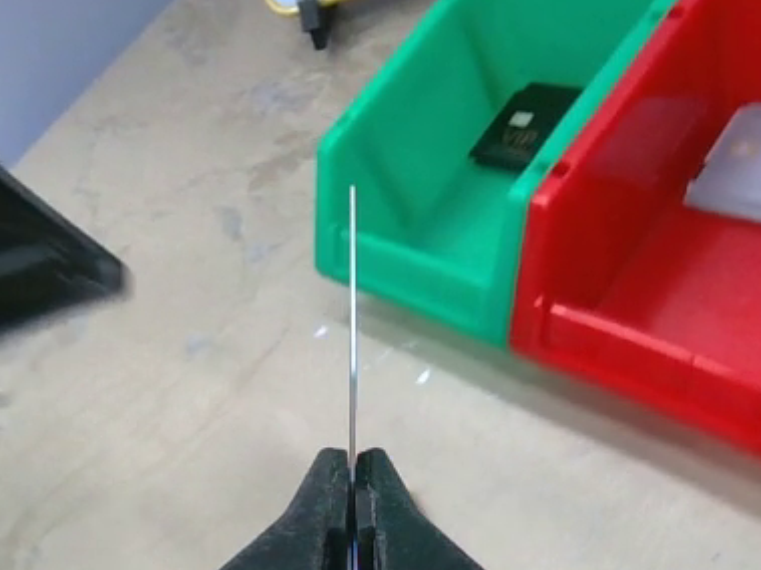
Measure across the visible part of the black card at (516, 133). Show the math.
Real span ≈ 5.7 cm
Edge pixels: (493, 166), (552, 85)
Apparent span = √((552 - 493)² + (166 - 85)²) = 100 px
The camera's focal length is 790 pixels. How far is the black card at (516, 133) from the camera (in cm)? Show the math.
Depth = focal length · real span / apparent span = 790 · 5.7 / 100 = 45.0 cm
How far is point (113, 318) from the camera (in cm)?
50.6
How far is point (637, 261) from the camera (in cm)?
35.3
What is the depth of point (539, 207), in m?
0.297
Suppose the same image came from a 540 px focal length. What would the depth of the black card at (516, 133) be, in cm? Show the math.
Depth = focal length · real span / apparent span = 540 · 5.7 / 100 = 30.8 cm
